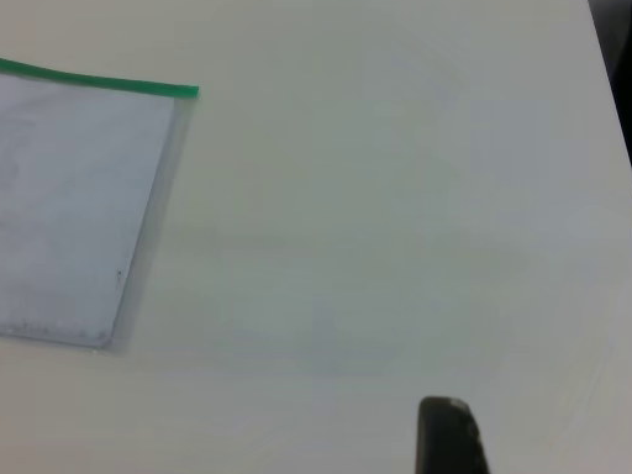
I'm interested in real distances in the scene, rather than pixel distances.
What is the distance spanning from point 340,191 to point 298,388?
0.530 ft

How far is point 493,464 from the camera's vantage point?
0.472 meters

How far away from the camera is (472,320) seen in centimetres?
52.4

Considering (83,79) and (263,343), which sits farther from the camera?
(83,79)

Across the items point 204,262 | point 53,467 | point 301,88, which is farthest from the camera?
point 301,88

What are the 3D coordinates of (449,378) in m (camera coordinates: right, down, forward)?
(0.089, 0.094, 0.500)

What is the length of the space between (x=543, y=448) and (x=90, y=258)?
32.7 centimetres

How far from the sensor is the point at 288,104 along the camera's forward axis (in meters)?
0.617

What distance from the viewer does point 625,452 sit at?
1.585 ft

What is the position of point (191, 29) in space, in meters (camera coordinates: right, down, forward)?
(-0.107, -0.180, 0.653)

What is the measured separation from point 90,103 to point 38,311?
18.6 cm

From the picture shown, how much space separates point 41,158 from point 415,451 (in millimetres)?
345

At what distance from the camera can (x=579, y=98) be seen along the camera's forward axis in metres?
0.645

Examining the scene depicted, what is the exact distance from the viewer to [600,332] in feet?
1.731

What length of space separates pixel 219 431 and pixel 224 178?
0.196 metres

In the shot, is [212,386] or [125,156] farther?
[125,156]

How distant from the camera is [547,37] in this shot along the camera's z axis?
2.236 feet

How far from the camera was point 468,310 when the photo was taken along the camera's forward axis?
1.734ft

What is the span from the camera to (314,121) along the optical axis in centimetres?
60.9

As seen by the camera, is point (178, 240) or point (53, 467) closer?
point (53, 467)

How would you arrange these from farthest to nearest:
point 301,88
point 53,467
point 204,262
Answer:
1. point 301,88
2. point 204,262
3. point 53,467

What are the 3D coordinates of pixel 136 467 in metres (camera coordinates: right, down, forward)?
(-0.108, 0.139, 0.453)

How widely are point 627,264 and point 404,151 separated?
186 millimetres
